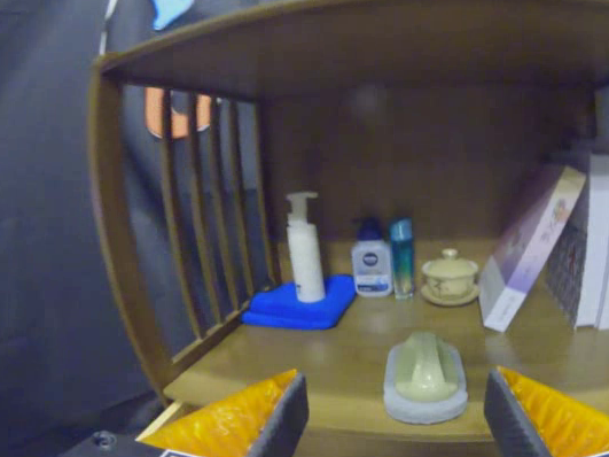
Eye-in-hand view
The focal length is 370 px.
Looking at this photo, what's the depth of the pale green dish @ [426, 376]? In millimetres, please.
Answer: Estimated at 271 millimetres.
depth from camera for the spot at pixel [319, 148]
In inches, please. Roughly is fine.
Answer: Looks like 23 inches.
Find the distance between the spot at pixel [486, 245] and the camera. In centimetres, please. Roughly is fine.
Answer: Its depth is about 51 centimetres.
